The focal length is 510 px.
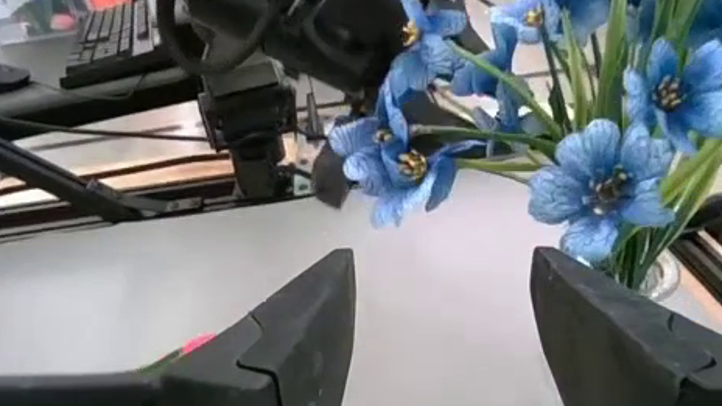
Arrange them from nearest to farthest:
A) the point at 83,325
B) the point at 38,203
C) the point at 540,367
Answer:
the point at 540,367 < the point at 83,325 < the point at 38,203

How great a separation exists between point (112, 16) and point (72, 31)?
0.315ft

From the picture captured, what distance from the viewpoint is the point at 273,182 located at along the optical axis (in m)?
0.560

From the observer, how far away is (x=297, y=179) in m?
0.594

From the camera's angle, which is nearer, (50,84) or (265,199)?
(265,199)

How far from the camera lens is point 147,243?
55.5 centimetres

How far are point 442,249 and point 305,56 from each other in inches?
10.27

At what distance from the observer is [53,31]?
105.5cm

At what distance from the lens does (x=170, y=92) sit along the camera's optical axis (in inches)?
33.62

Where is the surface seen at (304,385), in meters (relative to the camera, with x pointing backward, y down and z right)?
(-0.068, 0.024, -0.007)

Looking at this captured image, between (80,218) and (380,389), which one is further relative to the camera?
(80,218)

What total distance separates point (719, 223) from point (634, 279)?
12.45 inches

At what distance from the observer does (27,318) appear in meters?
0.478

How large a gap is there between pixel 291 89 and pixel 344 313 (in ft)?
1.440

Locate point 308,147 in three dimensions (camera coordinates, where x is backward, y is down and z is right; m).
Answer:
(-0.620, -0.068, -0.062)

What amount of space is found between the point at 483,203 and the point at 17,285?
0.473 metres

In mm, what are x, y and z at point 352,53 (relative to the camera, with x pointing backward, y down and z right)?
(-273, -81, -4)

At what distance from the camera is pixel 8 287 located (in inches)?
20.44

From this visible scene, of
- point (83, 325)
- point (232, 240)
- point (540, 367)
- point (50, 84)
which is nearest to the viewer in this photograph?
point (540, 367)

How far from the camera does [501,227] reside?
1.638ft

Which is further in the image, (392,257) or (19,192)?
(19,192)

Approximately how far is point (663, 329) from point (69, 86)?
916mm

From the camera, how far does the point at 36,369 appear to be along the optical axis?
1.393ft
